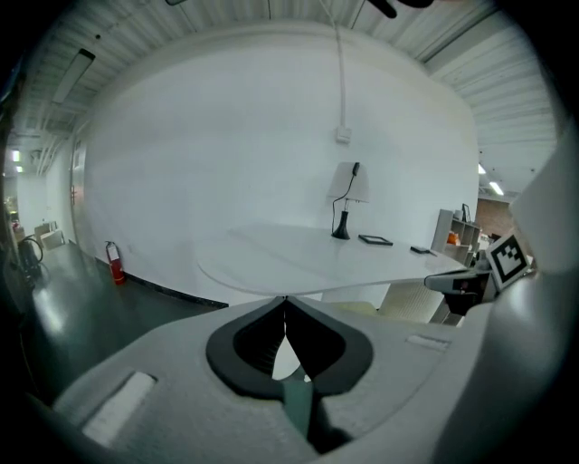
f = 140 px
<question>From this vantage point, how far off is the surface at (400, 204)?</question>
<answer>797 millimeters</answer>
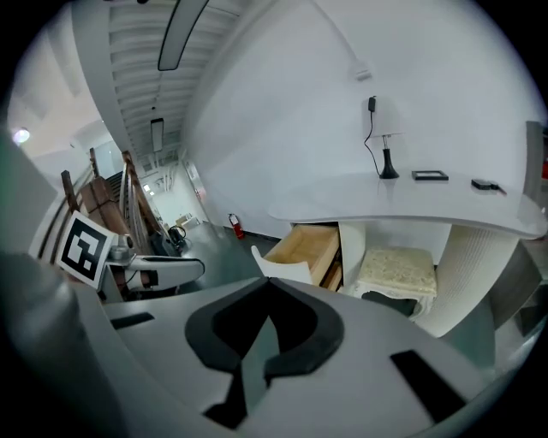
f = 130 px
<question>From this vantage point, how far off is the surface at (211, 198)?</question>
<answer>2702 millimeters</answer>
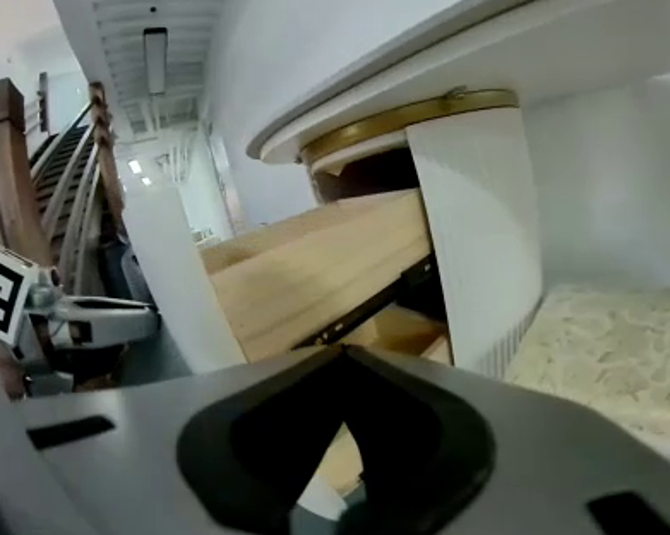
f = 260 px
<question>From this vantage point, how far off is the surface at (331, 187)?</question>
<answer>451 millimeters</answer>
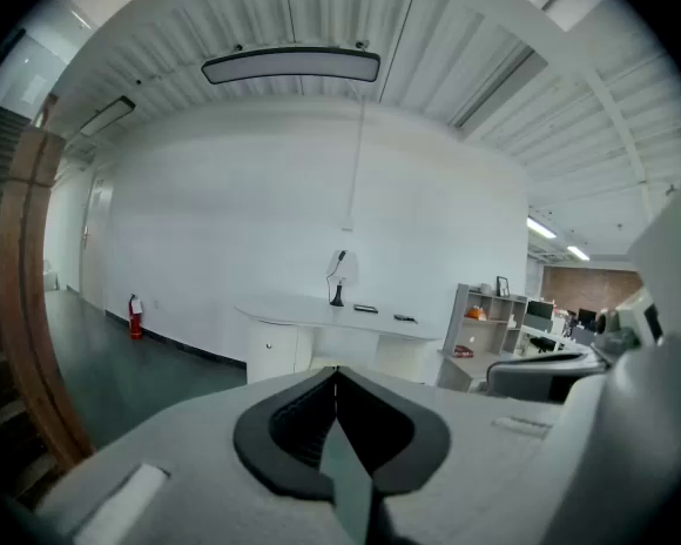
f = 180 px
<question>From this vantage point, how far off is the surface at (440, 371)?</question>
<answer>1360 millimeters</answer>
